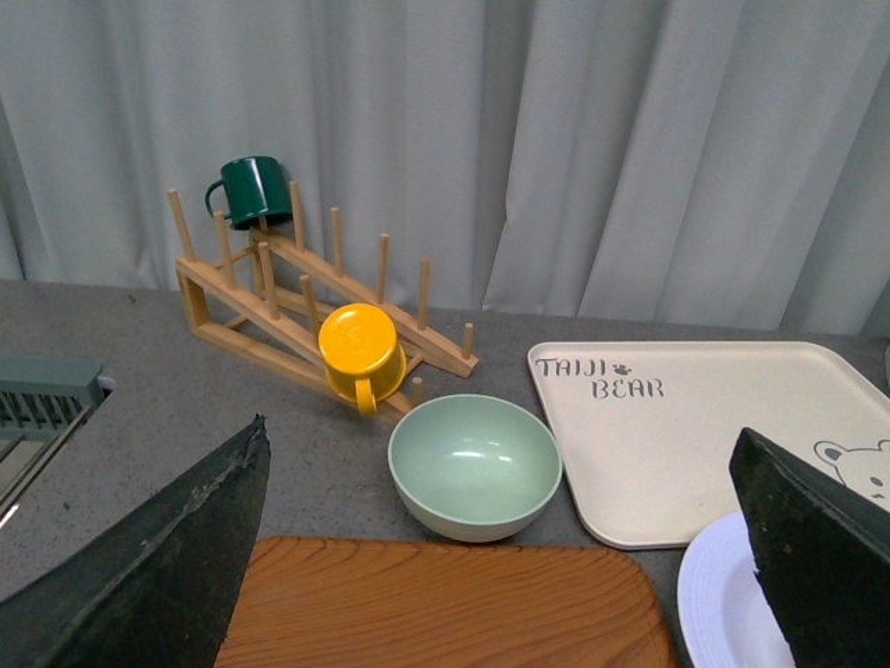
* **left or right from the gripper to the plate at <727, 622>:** right
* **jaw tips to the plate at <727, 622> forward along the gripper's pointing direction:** 14.3 centimeters
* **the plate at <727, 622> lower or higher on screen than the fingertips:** lower
